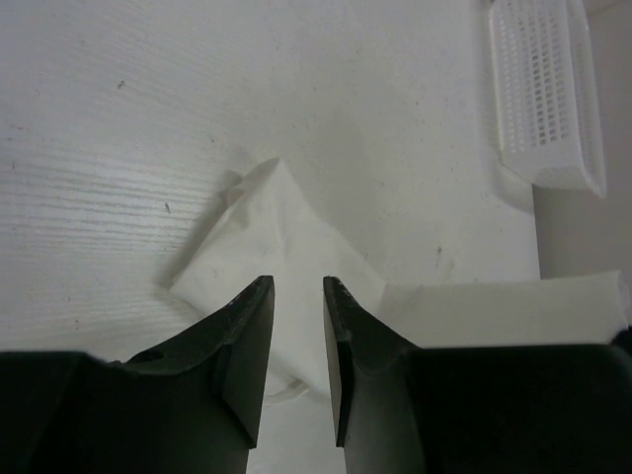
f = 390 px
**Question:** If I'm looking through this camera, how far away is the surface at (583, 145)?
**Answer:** 68.2 cm

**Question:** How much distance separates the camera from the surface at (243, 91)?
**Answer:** 24.5 cm

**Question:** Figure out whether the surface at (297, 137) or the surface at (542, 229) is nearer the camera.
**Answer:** the surface at (297, 137)

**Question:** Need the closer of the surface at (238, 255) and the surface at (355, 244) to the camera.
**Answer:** the surface at (238, 255)

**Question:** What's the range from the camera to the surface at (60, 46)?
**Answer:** 17.4 cm

